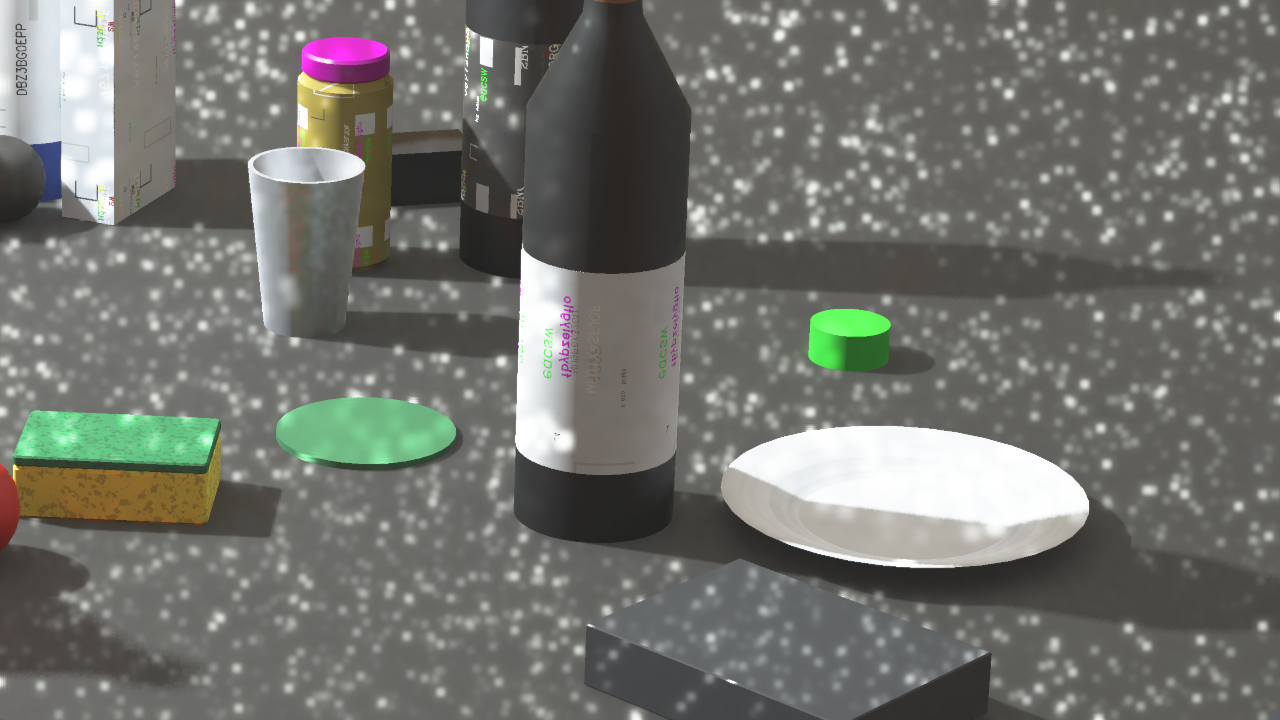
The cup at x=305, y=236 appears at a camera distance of 2.6 m.
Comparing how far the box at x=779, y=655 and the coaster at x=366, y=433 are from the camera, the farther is the coaster.
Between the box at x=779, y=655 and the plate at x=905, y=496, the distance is 0.3 m.
